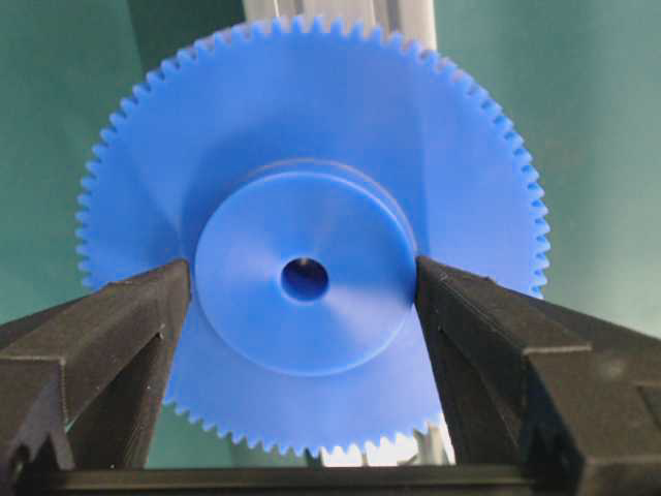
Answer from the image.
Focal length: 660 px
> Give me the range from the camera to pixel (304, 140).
roughly 5.8 inches
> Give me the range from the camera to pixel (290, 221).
roughly 5.6 inches
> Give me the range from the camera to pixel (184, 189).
roughly 6.0 inches
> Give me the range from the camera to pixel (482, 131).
roughly 5.9 inches
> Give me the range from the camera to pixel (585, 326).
roughly 4.4 inches
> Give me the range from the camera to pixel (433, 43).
roughly 8.6 inches
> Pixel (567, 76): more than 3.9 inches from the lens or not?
yes
